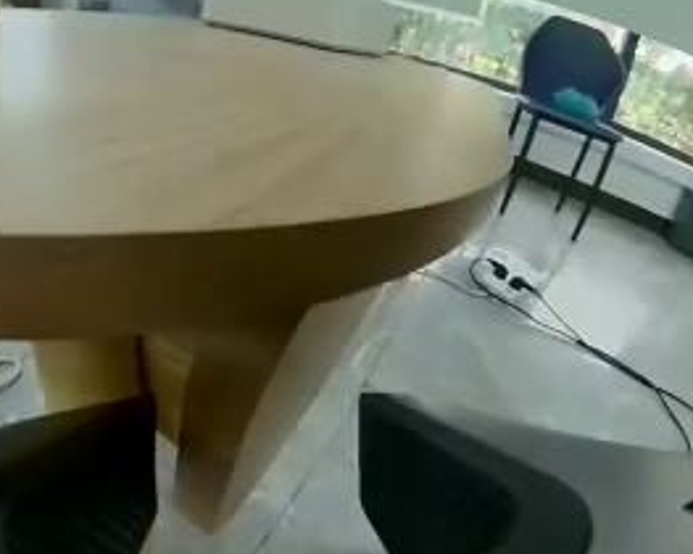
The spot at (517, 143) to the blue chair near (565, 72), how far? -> Estimated: 0.60 m.
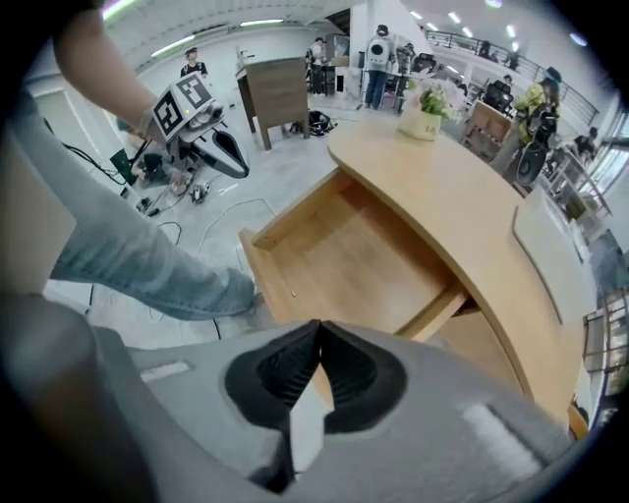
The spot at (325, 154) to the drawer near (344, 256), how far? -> Estimated: 1.18 m.
